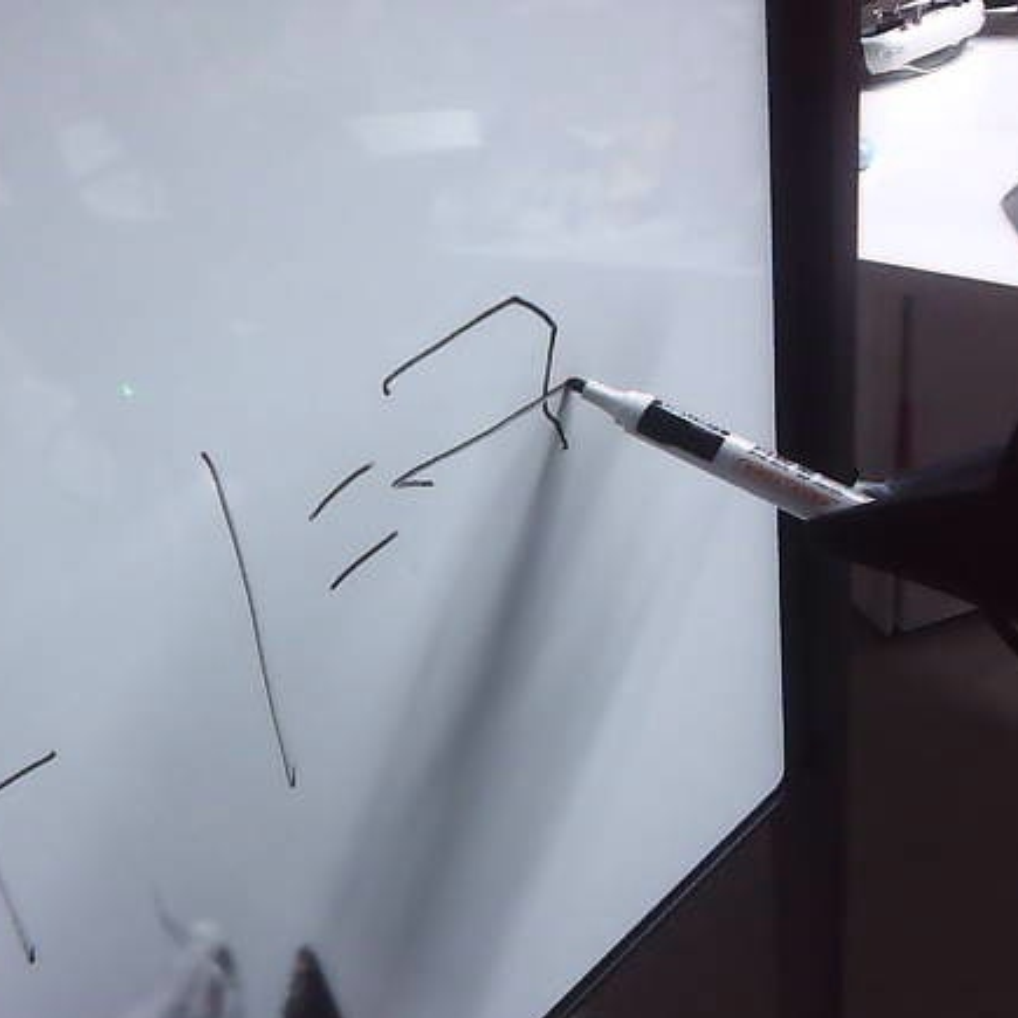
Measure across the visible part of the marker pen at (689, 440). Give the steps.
Real span: about 10.2 cm
Edge pixels: (570, 385), (840, 509)
Apparent span = sqrt((840 - 570)^2 + (509 - 385)^2) = 297 px
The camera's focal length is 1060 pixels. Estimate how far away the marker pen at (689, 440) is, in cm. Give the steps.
Distance = focal length * real span / apparent span = 1060 * 10.2 / 297 = 36.4 cm
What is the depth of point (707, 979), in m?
1.224
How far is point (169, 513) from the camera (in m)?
0.295
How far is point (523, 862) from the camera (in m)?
0.463
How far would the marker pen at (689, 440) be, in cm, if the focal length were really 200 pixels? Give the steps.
Distance = focal length * real span / apparent span = 200 * 10.2 / 297 = 6.9 cm
